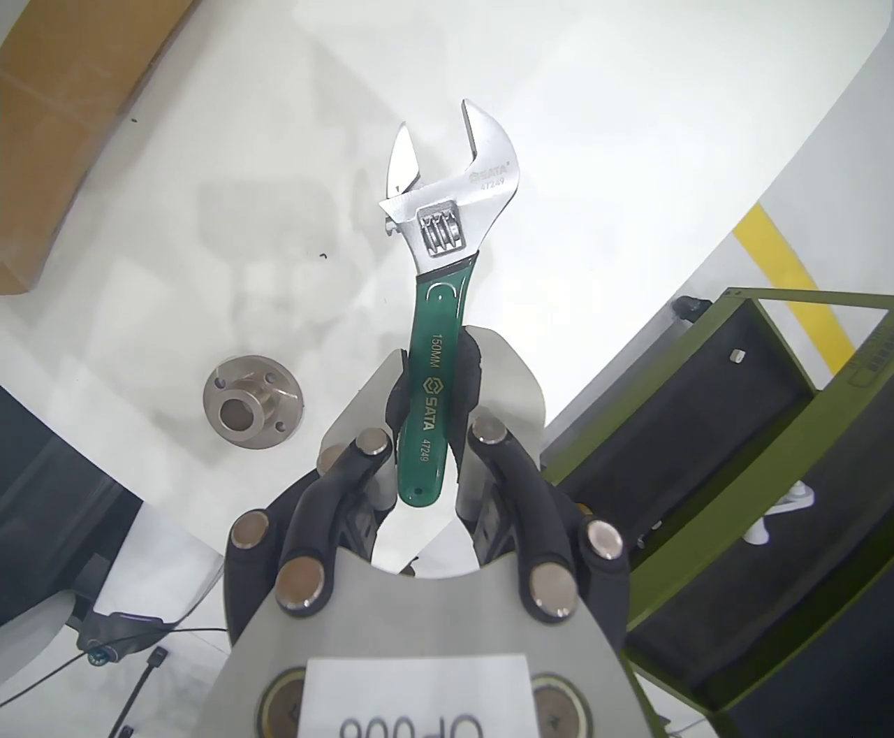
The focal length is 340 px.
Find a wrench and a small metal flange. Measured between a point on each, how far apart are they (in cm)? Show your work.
Wrench: at (437, 278), depth ≈ 10.8 cm
Small metal flange: at (253, 411), depth ≈ 18.1 cm
Gap across the image ≈ 11.2 cm
Depth gap = 18.1 - 10.8 = 7.3 cm
Straight-line distance = sqrt(gap across the image^2 + depth gap^2) = sqrt(11.2^2 + 7.3^2) = 13.4 cm
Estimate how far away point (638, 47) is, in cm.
16.1
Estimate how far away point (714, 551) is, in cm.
42.1
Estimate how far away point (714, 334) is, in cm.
69.3
